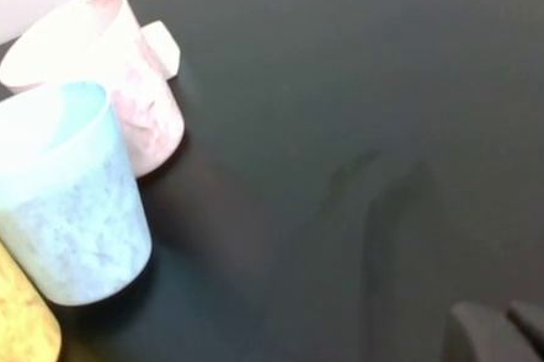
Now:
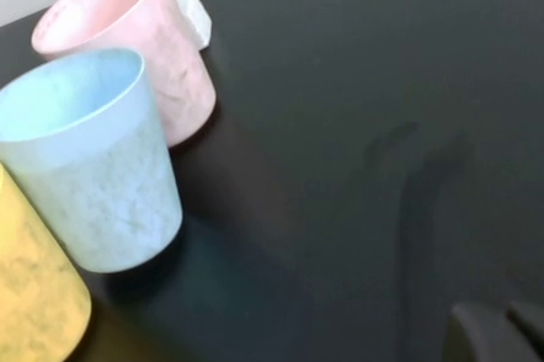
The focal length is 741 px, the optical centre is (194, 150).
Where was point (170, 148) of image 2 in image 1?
[138, 178]
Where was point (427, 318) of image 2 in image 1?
[391, 344]
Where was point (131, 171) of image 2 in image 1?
[97, 203]
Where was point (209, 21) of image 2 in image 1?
[178, 51]
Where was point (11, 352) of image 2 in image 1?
out of view
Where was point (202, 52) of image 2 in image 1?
[170, 82]
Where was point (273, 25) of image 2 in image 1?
[241, 53]
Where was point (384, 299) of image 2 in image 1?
[349, 326]
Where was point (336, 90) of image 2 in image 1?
[302, 118]
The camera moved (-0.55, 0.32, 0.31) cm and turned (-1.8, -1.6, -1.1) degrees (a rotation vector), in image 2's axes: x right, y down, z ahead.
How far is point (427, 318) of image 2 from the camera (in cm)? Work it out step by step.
In image 1: (391, 344)
Lens distortion: small
Without the rotation = (391, 344) rotated by (1.8, 1.6, 1.1) degrees = (408, 325)
Disparity in x = 408 - 427 = -19 px
Pixels from centre = 408 - 194 = 214 px
Depth = (focal length · move right - pixels from centre · move ahead) / disparity = (741 · (-0.55) - 214 · 0.31) / (-19) = (-407.55 - 66.34) / (-19) = -473.89 / (-19) = 24.9 cm
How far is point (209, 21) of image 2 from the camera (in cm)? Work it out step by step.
In image 1: (178, 51)
Lens distortion: small
Without the rotation = (178, 51) rotated by (1.8, 1.6, 1.1) degrees = (201, 27)
Disparity in x = 201 - 209 = -8 px, too small to triangulate
Depth ≈ 48.8 cm
